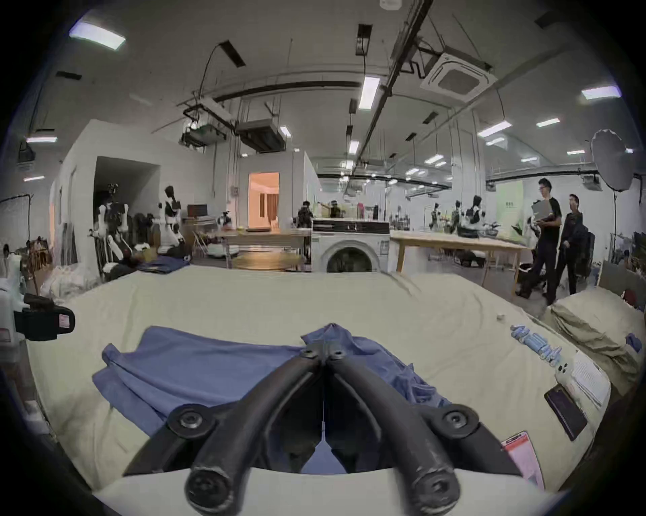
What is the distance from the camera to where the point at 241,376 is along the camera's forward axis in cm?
29.4

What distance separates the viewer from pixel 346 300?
67.3 cm

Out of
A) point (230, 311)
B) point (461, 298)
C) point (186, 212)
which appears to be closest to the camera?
point (230, 311)

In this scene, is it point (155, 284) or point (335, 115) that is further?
point (335, 115)

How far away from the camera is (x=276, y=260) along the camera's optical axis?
1883 mm

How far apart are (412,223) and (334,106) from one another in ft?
17.711

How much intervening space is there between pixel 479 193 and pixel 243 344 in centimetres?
731.9

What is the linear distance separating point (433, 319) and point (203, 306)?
2.467ft

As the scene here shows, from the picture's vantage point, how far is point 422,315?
1.770 feet

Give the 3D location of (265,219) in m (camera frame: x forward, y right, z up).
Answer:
(6.764, -2.123, 1.414)

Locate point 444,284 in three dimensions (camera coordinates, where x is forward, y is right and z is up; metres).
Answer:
(0.804, 0.591, -0.129)

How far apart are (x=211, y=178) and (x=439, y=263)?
275.13 inches

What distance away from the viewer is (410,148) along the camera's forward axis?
23.954ft

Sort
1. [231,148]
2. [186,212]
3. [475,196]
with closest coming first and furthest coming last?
[475,196], [186,212], [231,148]

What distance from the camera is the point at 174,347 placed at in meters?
0.322

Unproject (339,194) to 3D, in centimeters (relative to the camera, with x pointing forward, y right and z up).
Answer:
(784.1, 72.9, 270.7)

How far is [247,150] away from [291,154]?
5.622 feet

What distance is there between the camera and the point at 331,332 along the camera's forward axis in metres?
0.380

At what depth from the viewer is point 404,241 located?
1.348 meters

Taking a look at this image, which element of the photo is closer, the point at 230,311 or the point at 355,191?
the point at 230,311

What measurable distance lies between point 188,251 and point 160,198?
1938 mm

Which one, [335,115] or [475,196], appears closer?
[475,196]

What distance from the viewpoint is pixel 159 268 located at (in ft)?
2.672
